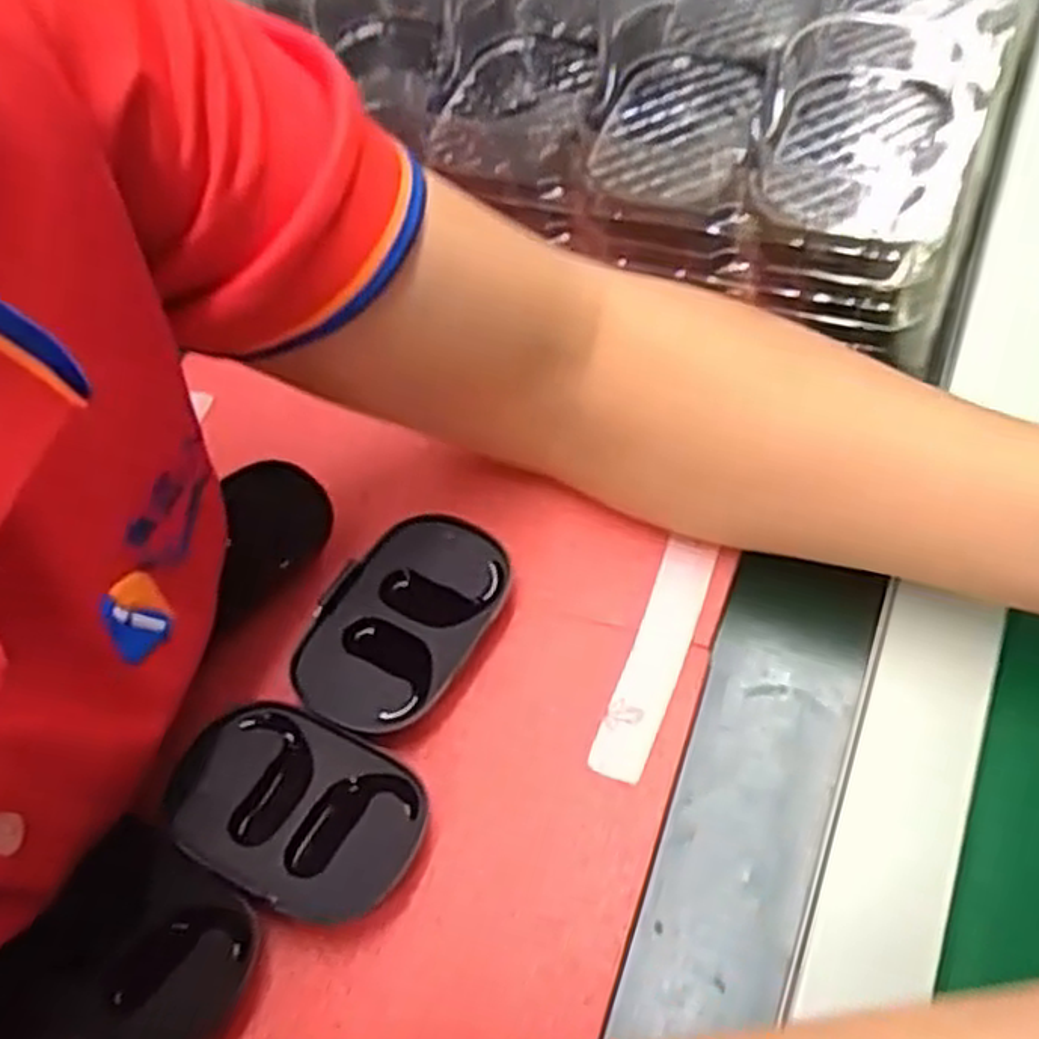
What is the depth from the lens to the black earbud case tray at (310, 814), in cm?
33.3
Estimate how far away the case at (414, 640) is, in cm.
36.7
